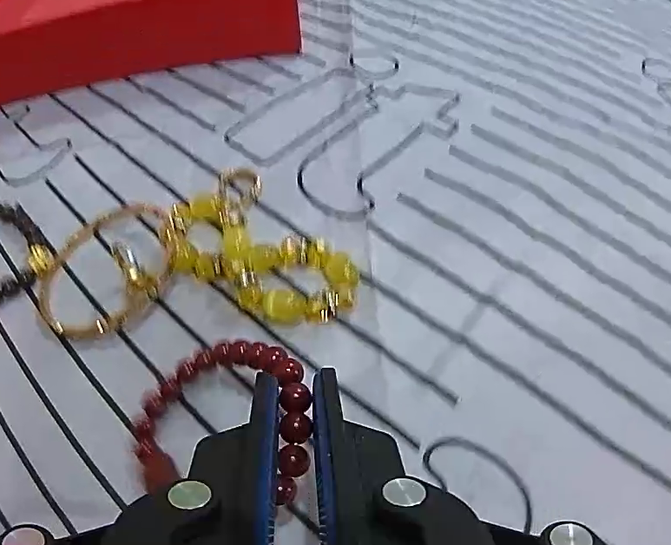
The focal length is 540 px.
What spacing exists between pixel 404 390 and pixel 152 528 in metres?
0.107

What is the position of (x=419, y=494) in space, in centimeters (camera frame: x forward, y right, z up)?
(7.4, 1.3, -3.2)

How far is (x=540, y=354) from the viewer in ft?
0.541

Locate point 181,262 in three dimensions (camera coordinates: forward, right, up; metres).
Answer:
(0.192, -0.056, 0.004)

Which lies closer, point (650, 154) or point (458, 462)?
point (458, 462)

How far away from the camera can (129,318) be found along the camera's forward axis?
0.182 metres

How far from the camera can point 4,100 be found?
0.272m

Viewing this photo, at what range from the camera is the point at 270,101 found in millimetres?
251

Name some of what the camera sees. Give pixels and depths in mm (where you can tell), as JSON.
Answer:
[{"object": "red box", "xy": [121, 4], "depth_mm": 237}, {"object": "thin gold bangle", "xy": [105, 273]}, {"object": "dark red bead bracelet", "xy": [224, 403]}]

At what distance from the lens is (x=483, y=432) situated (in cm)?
15.1

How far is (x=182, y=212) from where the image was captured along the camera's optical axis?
0.205 m

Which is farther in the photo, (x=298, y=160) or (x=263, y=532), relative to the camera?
(x=298, y=160)

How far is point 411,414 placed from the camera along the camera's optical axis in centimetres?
15.7

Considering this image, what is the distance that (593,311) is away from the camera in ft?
0.566

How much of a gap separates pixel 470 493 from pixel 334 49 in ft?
0.767

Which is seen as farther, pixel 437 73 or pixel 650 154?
pixel 437 73

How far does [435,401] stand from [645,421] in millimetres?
70

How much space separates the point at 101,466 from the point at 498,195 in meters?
0.175
